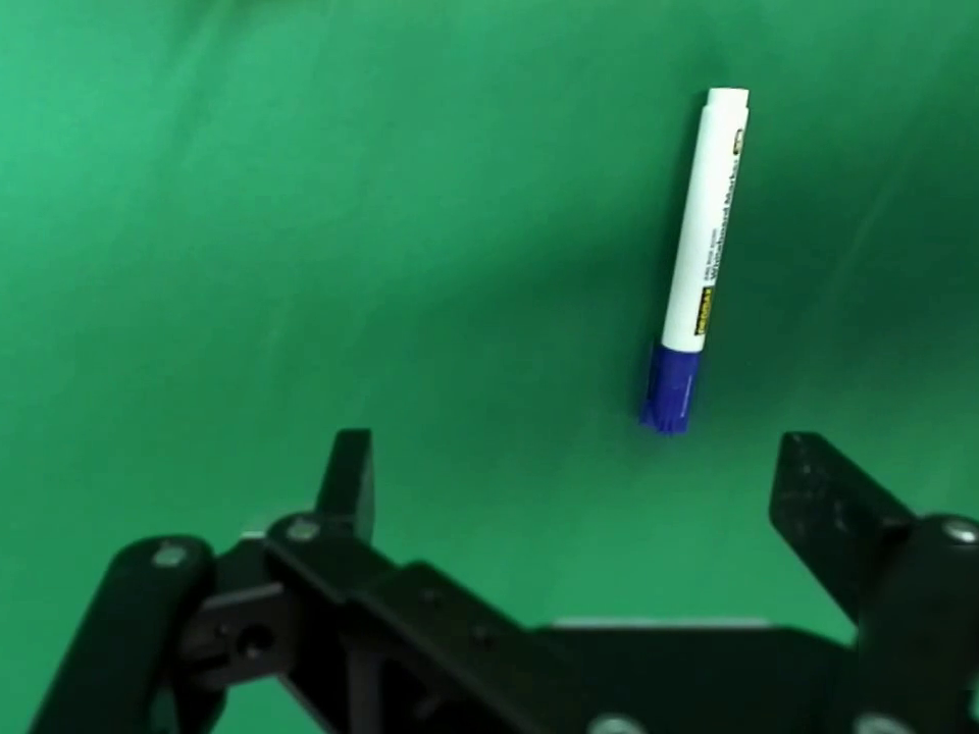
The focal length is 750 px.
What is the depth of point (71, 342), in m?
0.287
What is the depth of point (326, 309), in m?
0.287
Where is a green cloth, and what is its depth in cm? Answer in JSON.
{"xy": [196, 230], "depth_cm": 27.4}
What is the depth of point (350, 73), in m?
0.256
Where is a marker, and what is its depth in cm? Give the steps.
Location: (676, 355)
Opposite edges: (662, 432), (731, 89)
Size in the image = sqrt((731 - 662)^2 + (432 - 89)^2) = 350 px
True size: about 12.7 cm
Depth = focal length * true size / size in the image = 750 * 12.7 / 350 = 27.2 cm
